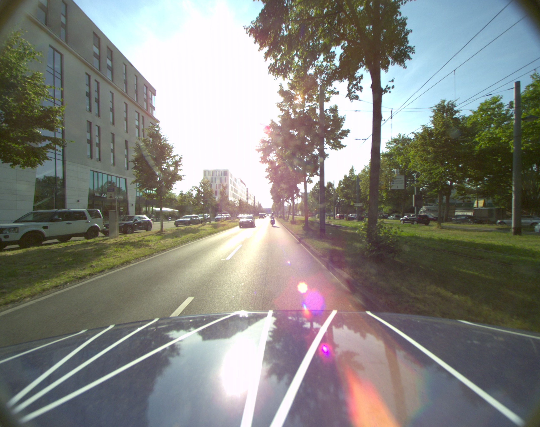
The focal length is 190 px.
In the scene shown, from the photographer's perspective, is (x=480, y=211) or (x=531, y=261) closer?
(x=531, y=261)

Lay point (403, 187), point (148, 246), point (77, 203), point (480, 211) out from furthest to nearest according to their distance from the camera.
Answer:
point (480, 211) → point (403, 187) → point (77, 203) → point (148, 246)

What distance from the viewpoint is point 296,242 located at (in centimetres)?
1061

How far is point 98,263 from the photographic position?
21.5ft

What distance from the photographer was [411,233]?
43.4ft

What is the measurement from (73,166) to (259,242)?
2464 cm

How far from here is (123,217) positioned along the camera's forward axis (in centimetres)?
1549

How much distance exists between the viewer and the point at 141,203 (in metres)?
32.5

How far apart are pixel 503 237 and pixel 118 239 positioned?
22.5 metres

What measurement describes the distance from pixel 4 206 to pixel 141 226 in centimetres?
1115

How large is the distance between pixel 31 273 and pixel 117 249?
3.41 meters

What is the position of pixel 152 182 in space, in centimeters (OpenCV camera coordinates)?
(-918, -257, 1468)

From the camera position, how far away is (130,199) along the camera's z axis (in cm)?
2965

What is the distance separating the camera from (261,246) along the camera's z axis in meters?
9.82

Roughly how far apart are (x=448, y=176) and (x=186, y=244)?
1917 cm

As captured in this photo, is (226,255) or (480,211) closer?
(226,255)

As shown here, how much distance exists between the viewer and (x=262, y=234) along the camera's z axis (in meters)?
15.5

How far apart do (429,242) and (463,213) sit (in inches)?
1853

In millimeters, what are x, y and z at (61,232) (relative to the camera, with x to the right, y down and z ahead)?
(-10795, 849, 9764)

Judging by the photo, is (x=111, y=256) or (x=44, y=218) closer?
(x=111, y=256)

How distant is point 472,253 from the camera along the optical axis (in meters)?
7.07

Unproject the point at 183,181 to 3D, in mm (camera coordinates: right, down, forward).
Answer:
(-7455, -2886, 16171)

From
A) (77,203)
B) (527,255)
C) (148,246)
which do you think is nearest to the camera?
(527,255)
